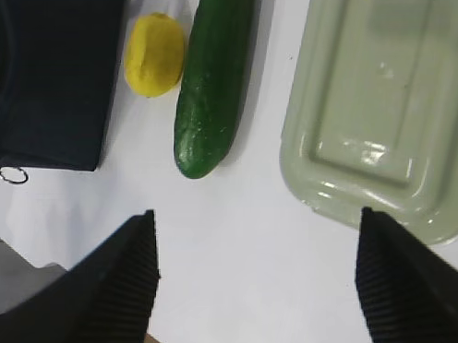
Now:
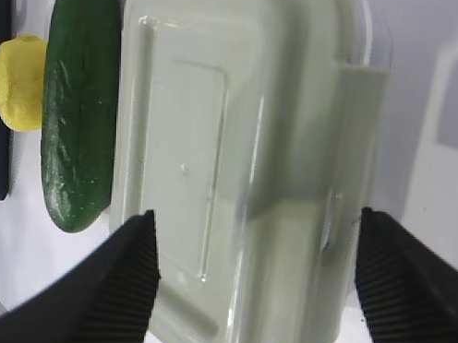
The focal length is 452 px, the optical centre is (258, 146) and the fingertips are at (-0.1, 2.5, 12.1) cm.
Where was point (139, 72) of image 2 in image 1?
[340, 0]
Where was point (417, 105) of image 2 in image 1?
out of view
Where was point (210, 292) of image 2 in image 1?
[403, 157]
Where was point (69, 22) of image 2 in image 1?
out of view
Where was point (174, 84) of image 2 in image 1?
[376, 5]
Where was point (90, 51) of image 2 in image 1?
[236, 20]
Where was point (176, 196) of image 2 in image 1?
[372, 91]
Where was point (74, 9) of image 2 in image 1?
out of view
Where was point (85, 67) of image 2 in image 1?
[231, 33]
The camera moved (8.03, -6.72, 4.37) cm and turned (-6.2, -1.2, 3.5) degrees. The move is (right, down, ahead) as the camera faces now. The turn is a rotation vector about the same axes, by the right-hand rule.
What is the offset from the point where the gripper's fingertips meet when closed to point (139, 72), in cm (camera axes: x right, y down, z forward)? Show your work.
Match in image 1: (340, 0)
Lens distortion: small
Without the rotation = (340, 0) rotated by (6.2, 1.2, -3.5) degrees = (343, -62)
Disparity in x = 343 - 139 = 204 px
Pixels from centre = 343 - 258 = 85 px
Depth = (focal length × move right - pixels from centre × move ahead) / disparity = (452 × 8.03 - 85 × 4.37) / 204 = (3629.56 - 371.45) / 204 = 3258.11 / 204 = 16.0 cm
Right of the camera = (x - centre x) × depth / focal length = (139 - 258) × 16.0 / 452 = -4.2 cm
Down from the camera = (y - centre y) × depth / focal length = (72 - 146) × 16.0 / 452 = -2.6 cm
Offset = (right, down, depth) - fingertips = (-4.2, -2.6, 16.0) - (-0.1, 2.5, 12.1) = (-4.1, -5.1, 3.9) cm
If I closed now, would that point be between the fingertips? no
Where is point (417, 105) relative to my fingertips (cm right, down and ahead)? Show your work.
Match in image 1: out of view, so can't triangulate
Depth ≈ 15.5 cm
Right of the camera = (x - centre x) × depth / focal length = (417 - 258) × 15.5 / 452 = 5.5 cm
Down from the camera = (y - centre y) × depth / focal length = (105 - 146) × 15.5 / 452 = -1.4 cm
Offset = (right, down, depth) - fingertips = (5.5, -1.4, 15.5) - (-0.1, 2.5, 12.1) = (5.6, -3.9, 3.4) cm
If I closed now, would that point be between the fingertips? no
